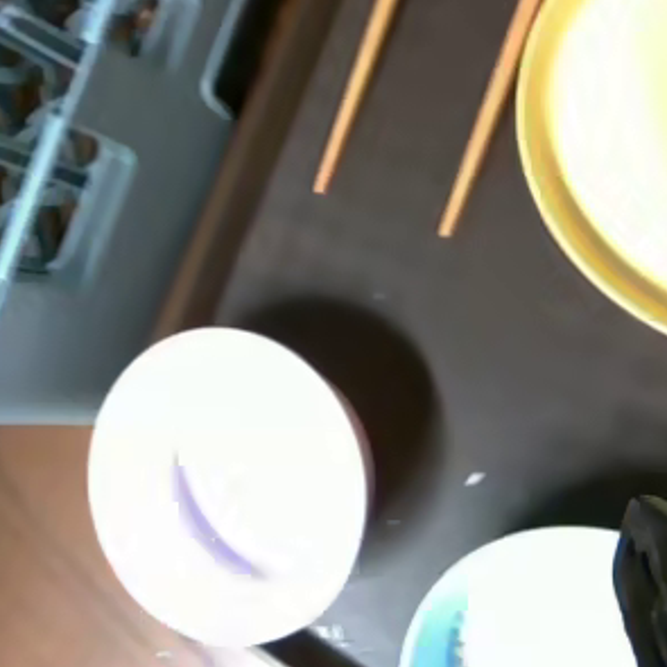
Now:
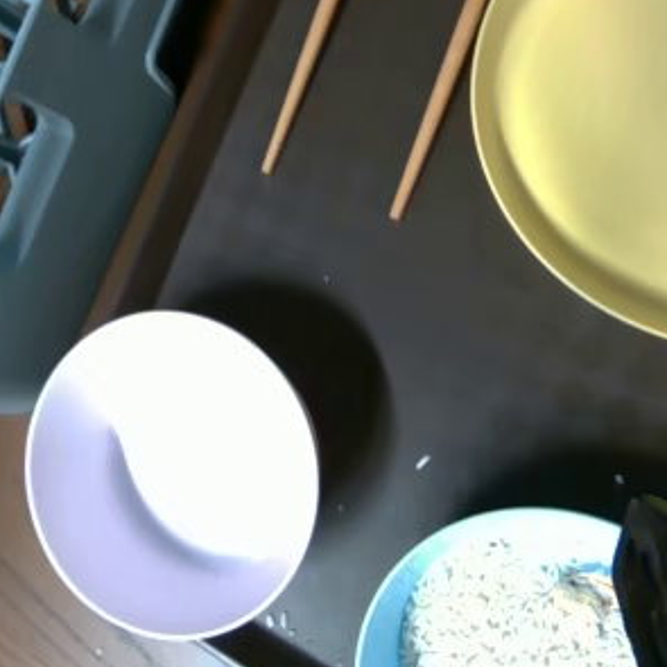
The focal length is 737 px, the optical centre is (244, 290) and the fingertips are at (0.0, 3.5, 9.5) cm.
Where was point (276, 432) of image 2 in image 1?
[326, 448]
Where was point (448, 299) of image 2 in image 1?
[500, 317]
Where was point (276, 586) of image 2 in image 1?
[329, 596]
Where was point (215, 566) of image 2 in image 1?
[270, 575]
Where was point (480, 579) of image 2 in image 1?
[528, 595]
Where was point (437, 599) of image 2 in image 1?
[484, 613]
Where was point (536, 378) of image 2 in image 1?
[592, 399]
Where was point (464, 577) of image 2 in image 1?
[512, 592]
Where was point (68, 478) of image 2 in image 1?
[128, 487]
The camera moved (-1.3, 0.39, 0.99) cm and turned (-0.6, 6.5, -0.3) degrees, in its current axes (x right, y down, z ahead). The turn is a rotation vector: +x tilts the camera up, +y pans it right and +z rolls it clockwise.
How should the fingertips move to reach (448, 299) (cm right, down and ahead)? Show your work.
Match in image 1: (500, 317)
Lens distortion: small
Without the rotation = (500, 317) rotated by (0.6, -6.5, 0.3) degrees = (409, 310)
Shift in x = 409 - 448 = -39 px
Pixels from centre = 409 - 244 = 165 px
Depth = (focal length × move right - pixels from centre × move ahead) / shift = (737 × (-1.3) - 165 × 0.99) / (-39) = (-958.1 - 163.35) / (-39) = -1121.45 / (-39) = 28.8 cm
Right of the camera = (x - centre x) × depth / focal length = (448 - 244) × 28.8 / 737 = 8.0 cm
Down from the camera = (y - centre y) × depth / focal length = (299 - 290) × 28.8 / 737 = 0.4 cm
From the fingertips = (right, down, depth) - fingertips = (8.0, 0.4, 28.8) - (0.0, 3.5, 9.5) = (8.0, -3.1, 19.3) cm
Between the fingers? no
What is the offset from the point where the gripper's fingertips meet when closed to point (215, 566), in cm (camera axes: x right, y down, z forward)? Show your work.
Match in image 1: (270, 575)
Lens distortion: small
Without the rotation = (270, 575) rotated by (0.6, -6.5, 0.3) degrees = (185, 567)
Shift in x = 185 - 215 = -30 px
Pixels from centre = 185 - 244 = -59 px
Depth = (focal length × move right - pixels from centre × move ahead) / shift = (737 × (-1.3) - (-59) × 0.99) / (-30) = (-958.1 - (-58.41)) / (-30) = -899.69 / (-30) = 30.0 cm
Right of the camera = (x - centre x) × depth / focal length = (215 - 244) × 30.0 / 737 = -1.2 cm
Down from the camera = (y - centre y) × depth / focal length = (566 - 290) × 30.0 / 737 = 11.2 cm
From the fingertips = (right, down, depth) - fingertips = (-1.2, 11.2, 30.0) - (0.0, 3.5, 9.5) = (-1.2, 7.7, 20.5) cm
Between the fingers? no
